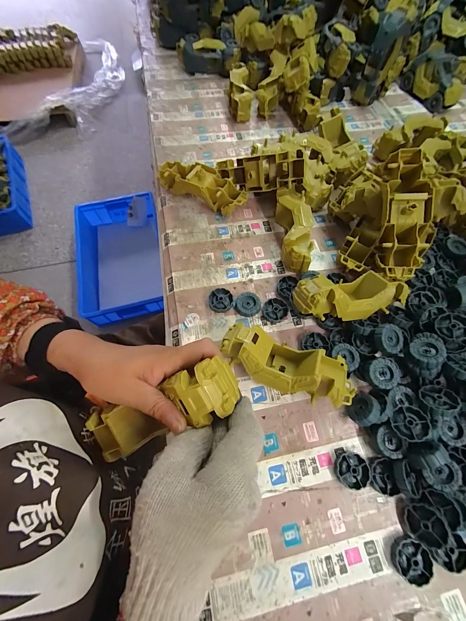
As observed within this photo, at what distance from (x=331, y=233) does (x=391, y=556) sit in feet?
1.512

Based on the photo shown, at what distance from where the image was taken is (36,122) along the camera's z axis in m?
1.689

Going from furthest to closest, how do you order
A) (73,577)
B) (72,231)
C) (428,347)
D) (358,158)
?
1. (72,231)
2. (358,158)
3. (428,347)
4. (73,577)

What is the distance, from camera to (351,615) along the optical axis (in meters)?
0.257

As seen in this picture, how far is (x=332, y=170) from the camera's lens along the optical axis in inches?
18.59

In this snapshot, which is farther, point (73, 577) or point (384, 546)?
point (384, 546)

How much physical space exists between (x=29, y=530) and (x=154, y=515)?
106 millimetres

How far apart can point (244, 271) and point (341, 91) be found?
2.135ft

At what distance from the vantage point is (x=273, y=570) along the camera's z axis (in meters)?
0.269

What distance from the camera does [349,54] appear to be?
22.19 inches

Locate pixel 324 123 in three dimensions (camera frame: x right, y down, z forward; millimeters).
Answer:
(198, -406, 535)

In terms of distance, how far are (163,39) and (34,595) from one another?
1.205 metres

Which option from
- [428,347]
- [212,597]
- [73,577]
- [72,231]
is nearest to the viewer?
[73,577]

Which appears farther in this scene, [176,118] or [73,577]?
[176,118]

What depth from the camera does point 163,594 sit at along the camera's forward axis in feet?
0.516

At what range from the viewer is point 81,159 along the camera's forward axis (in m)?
1.652

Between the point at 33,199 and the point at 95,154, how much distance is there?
1.711 feet

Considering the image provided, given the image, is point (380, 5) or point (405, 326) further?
point (380, 5)

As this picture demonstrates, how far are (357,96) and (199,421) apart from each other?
86.9 centimetres

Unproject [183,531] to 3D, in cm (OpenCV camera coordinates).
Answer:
(-3.3, 14.5, 16.2)

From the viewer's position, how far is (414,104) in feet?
2.172

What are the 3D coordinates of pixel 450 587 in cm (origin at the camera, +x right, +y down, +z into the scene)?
(23.6, 30.1, 26.7)

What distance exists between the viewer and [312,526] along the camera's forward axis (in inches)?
11.19
